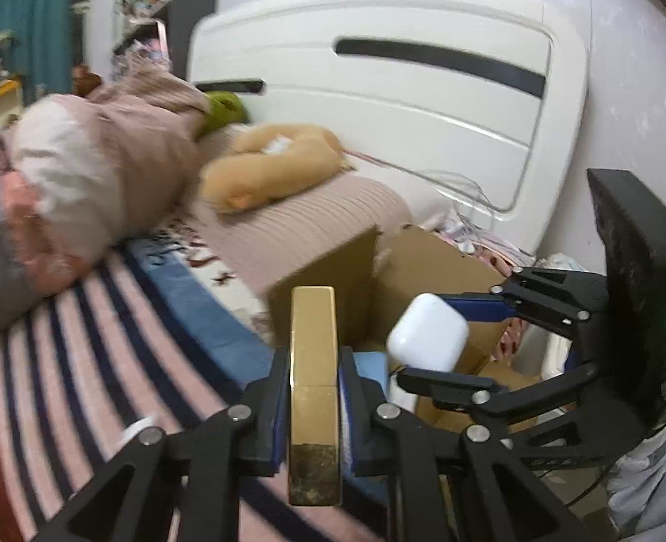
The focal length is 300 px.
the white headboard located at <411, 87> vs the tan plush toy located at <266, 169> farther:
The white headboard.
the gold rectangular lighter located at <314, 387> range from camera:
10.0 cm.
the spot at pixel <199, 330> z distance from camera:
39.1 cm.
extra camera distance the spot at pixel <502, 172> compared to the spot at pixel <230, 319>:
11.0 cm.
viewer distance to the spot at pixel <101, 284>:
44.2 cm.
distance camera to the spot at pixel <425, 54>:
50.9 cm.
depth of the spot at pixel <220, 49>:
88.0 cm.
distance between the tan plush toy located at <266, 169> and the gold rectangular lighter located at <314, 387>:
46.2 cm.
